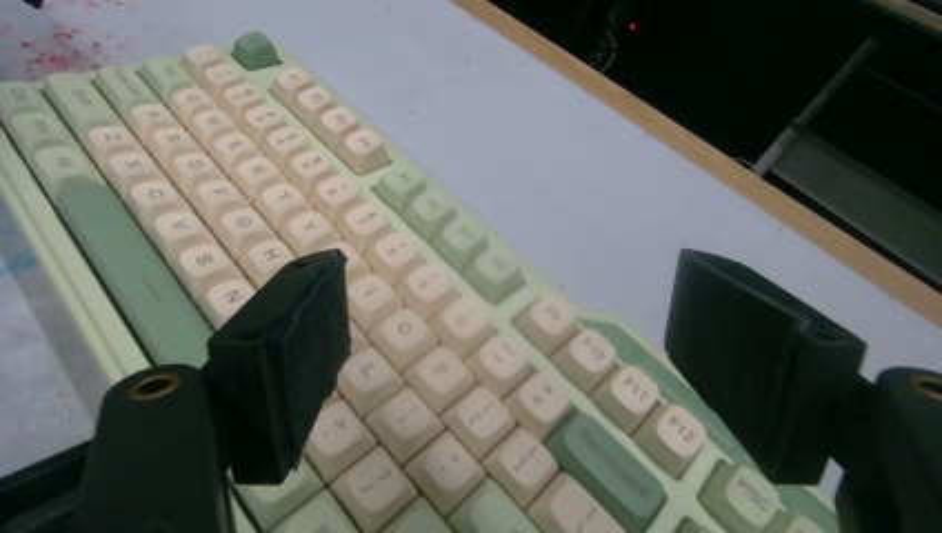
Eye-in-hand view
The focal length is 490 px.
open gripper how much for one of the keys? No need to be exact. Answer: approximately 16 millimeters
Could you estimate how far the keys is from the camera? No need to be exact. Answer: approximately 163 millimeters
